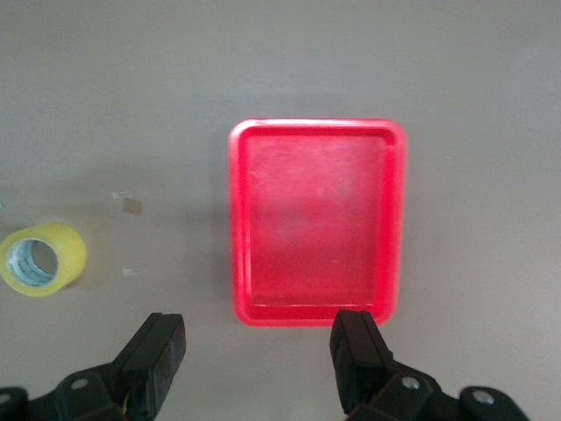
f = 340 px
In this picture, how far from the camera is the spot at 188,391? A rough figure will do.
61 cm
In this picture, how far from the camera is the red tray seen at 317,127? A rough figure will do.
51 cm
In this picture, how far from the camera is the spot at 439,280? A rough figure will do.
58 cm
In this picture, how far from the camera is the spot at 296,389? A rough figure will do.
61 cm
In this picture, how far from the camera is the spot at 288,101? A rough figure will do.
52 cm
